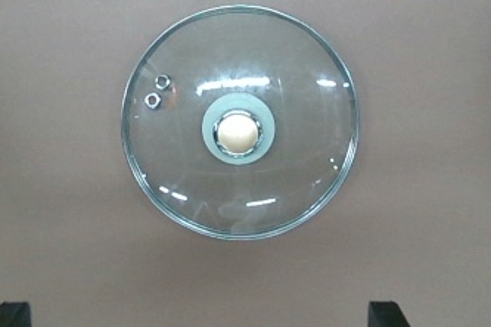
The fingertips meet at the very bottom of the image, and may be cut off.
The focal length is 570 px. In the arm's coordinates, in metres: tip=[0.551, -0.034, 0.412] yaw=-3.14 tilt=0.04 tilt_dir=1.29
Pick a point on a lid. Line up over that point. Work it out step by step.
Lid: pixel (241, 103)
Where the gripper would land: (231, 115)
Gap right in the picture ≈ 0.010 m
Gap up in the picture ≈ 0.007 m
Picture right, in the arm's axes = (cos(yaw), sin(yaw)) = (cos(-3.14), sin(-3.14)) = (-1.000, -0.002)
Picture up, in the arm's axes = (-sin(yaw), cos(yaw)) = (0.002, -1.000)
Move = gap right × picture right + gap up × picture up = 0.010 × (-1.000, -0.002) + 0.007 × (0.002, -1.000) = (-0.010, -0.007) m
Target = tip + move = (0.551, -0.034) + (-0.010, -0.007) = (0.541, -0.041) m
Distance to move = √((-0.010)² + (-0.007)²) = 0.012 m
Already lined up (within 0.02 m)? 0.012 < 0.02, so yes
